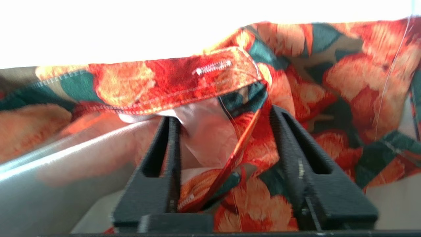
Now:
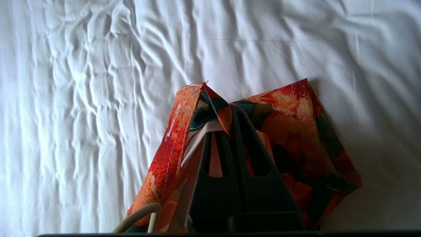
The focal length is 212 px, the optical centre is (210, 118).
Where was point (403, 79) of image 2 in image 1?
out of view
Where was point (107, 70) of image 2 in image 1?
out of view
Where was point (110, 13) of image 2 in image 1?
out of view
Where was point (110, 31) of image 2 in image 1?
out of view
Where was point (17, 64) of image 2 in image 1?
out of view
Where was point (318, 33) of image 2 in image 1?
out of view
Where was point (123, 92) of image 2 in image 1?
out of view
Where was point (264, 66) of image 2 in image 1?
out of view
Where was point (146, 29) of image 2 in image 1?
out of view
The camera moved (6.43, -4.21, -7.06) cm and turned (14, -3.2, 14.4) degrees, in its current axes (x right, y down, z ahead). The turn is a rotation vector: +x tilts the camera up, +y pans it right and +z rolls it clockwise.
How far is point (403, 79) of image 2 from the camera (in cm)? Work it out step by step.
Match in image 1: out of view, so can't triangulate
Estimated depth ≈ 22.0 cm
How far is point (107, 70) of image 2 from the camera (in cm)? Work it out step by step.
Match in image 1: out of view, so can't triangulate
Estimated depth ≈ 40.5 cm
